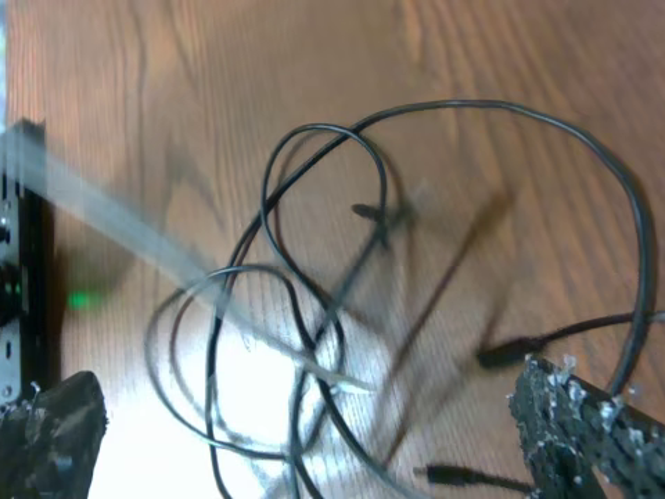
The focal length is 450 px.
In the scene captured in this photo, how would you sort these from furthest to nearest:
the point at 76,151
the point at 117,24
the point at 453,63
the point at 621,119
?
the point at 117,24
the point at 76,151
the point at 453,63
the point at 621,119

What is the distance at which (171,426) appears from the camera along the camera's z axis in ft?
1.069

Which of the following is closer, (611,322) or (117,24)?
(611,322)

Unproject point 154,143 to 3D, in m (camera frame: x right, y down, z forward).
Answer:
(-0.167, -0.099, 0.409)

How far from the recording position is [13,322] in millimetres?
372

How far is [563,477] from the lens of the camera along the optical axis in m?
0.087

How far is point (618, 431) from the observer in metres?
0.072

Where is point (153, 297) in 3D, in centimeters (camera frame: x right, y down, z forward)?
(-14.9, 4.0, 36.2)

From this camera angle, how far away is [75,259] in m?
0.407

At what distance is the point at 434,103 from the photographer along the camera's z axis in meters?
0.318

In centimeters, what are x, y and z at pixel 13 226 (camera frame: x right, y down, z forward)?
(-30.7, -2.2, 40.7)

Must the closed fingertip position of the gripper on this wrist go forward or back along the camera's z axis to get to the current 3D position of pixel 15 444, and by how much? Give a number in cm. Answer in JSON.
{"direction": "back", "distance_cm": 2.6}

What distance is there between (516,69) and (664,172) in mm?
107

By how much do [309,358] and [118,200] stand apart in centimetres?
24.4

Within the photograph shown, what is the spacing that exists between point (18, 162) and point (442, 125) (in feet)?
1.396

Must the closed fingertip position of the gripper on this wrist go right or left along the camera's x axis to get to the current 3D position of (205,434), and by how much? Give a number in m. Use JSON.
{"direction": "left", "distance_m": 0.083}

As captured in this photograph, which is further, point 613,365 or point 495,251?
point 495,251

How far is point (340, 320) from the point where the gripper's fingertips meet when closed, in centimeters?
20.8

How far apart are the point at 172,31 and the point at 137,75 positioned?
5.7 cm

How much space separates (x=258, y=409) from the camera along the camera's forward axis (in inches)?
12.02

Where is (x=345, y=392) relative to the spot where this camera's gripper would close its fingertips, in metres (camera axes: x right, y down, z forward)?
(0.015, 0.057, 0.193)

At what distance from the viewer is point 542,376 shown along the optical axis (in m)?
0.093

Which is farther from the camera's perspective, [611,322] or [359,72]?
[359,72]

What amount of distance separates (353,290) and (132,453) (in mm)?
212

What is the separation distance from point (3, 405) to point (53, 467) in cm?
35.7

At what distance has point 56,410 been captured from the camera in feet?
0.259

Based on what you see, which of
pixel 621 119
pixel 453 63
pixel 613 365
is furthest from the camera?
pixel 453 63
